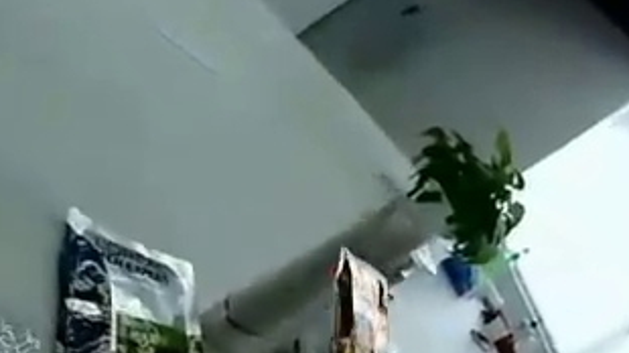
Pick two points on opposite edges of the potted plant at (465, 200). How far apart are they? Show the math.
Actual size: about 32.5 cm
Edges: (463, 260), (467, 142)
Apparent size = sqrt((467 - 463)^2 + (260 - 142)^2) = 118 px
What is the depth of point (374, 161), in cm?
121.2
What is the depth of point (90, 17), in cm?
39.3
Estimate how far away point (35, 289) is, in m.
0.206
